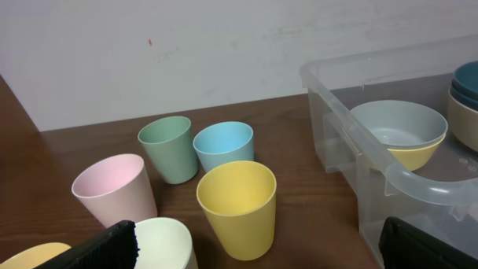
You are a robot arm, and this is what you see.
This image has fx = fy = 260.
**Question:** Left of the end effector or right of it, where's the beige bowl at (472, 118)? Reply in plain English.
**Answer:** My answer: right.

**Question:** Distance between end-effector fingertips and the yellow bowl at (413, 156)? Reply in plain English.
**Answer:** Around 274 mm to the yellow bowl at (413, 156).

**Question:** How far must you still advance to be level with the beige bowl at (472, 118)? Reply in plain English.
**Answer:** Roughly 218 mm ahead of the tips.

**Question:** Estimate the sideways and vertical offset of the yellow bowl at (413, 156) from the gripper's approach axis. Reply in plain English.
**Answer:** It's 186 mm to the right and 72 mm down.

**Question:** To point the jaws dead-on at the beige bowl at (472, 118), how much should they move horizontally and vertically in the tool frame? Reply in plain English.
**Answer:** Aligning the claw with the beige bowl at (472, 118) in the gripper's frame takes 265 mm to the right and 36 mm down.

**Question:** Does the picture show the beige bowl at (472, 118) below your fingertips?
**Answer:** No.

